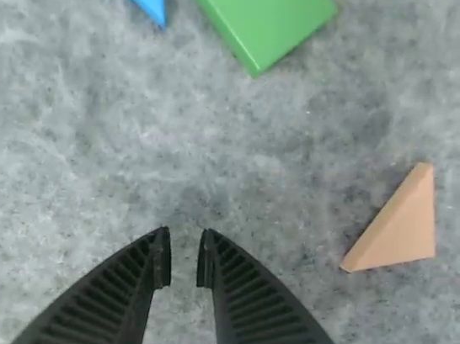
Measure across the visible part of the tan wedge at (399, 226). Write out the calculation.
Actual size: about 2.5 cm
Endpoints: (380, 211), (435, 254)
Size in pixels = sqrt((435 - 380)^2 + (254 - 211)^2) = 70 px
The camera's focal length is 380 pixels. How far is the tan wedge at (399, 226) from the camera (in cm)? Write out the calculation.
Distance from the camera = focal length * actual size / size in pixels = 380 * 2.5 / 70 = 13.6 cm
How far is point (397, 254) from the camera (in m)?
0.14
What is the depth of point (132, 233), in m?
0.13
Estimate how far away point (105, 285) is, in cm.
9.8
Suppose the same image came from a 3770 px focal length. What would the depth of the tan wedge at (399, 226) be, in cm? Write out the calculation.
Distance from the camera = focal length * actual size / size in pixels = 3770 * 2.5 / 70 = 134.6 cm
